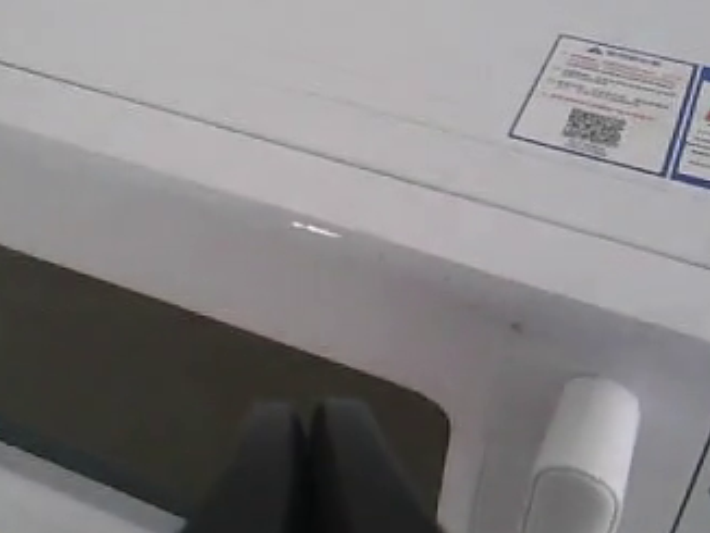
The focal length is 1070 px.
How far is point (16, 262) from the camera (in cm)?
36.0
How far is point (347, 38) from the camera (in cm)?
36.2
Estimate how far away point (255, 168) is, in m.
0.303
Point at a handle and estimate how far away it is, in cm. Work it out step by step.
Position in the image: (571, 510)
Opposite edges: (525, 502), (617, 521)
Size in pixels = sqrt((617 - 525)^2 + (521 - 502)^2) = 94 px
Real size: about 2.1 cm
Depth = focal length * real size / size in pixels = 1070 * 2.1 / 94 = 23.9 cm
